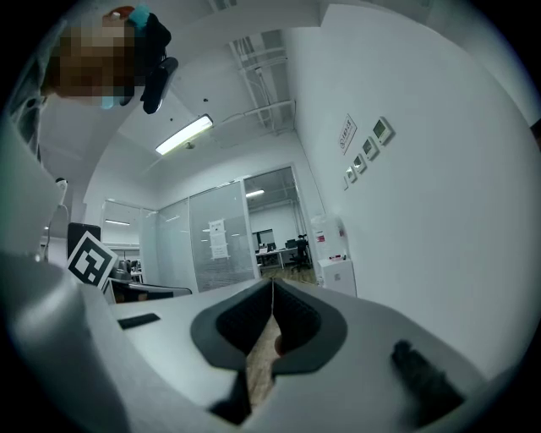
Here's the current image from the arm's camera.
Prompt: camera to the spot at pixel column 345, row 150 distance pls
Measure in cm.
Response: Around 72.8cm

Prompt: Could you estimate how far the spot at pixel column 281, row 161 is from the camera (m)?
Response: Around 2.116m

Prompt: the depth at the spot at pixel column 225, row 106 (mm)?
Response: Around 1808mm

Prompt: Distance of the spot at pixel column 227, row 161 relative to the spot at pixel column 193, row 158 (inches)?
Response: Around 40.0in

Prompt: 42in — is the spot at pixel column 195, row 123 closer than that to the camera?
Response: Nope

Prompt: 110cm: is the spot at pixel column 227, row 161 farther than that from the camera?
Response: Yep

